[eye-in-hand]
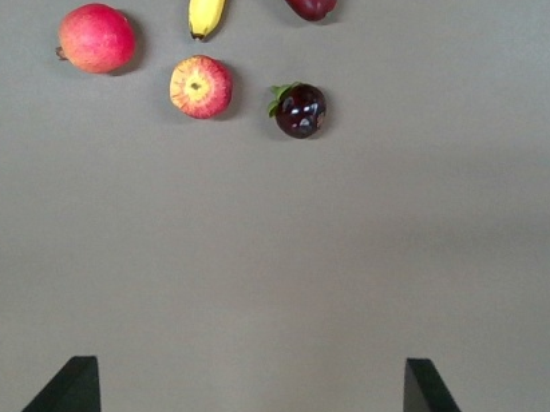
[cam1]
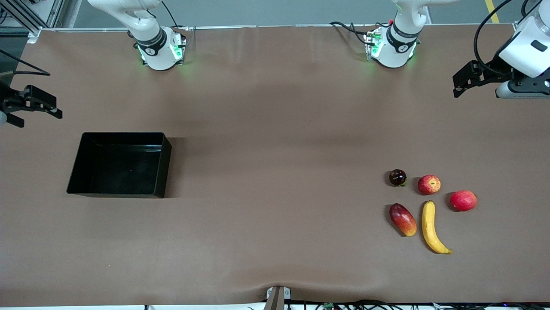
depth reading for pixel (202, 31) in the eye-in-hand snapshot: 0.579 meters.
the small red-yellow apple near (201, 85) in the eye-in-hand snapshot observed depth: 0.555 meters.
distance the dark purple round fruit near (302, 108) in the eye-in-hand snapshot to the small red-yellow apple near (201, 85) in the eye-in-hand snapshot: 0.113 meters.
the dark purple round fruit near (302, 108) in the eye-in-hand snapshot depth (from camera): 0.564 meters.
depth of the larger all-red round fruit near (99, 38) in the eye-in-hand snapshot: 0.549 meters.
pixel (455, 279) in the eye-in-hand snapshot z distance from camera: 0.646 meters.
